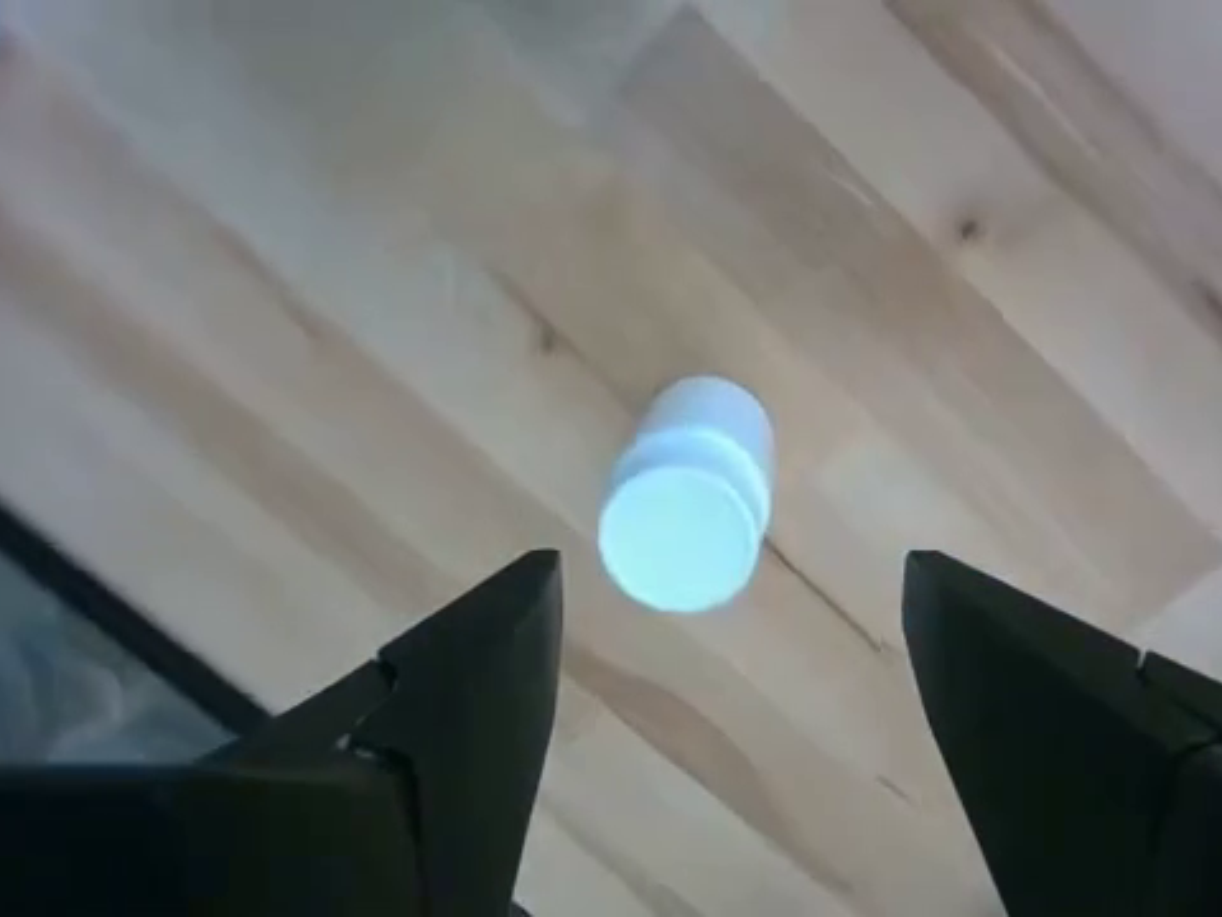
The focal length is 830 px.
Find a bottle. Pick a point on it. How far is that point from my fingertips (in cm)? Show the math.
Where the fingertips would meet: pixel (752, 595), depth ~ 10.9 cm
Bottle: pixel (691, 497), depth ~ 17.4 cm
Ahead = object depth - fingertip depth = 17.4 - 10.9 = 6.5 cm
Right of the fingertips ~ -0.7 cm
Down from the fingertips ~ -0.9 cm
Total distance = sqrt(ahead**2 + right**2 + down**2) = sqrt(6.5**2 + (-0.7)**2 + (-0.9)**2) = 6.6 cm
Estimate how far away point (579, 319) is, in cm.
23.8
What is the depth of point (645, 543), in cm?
17.8
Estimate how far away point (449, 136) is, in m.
0.226
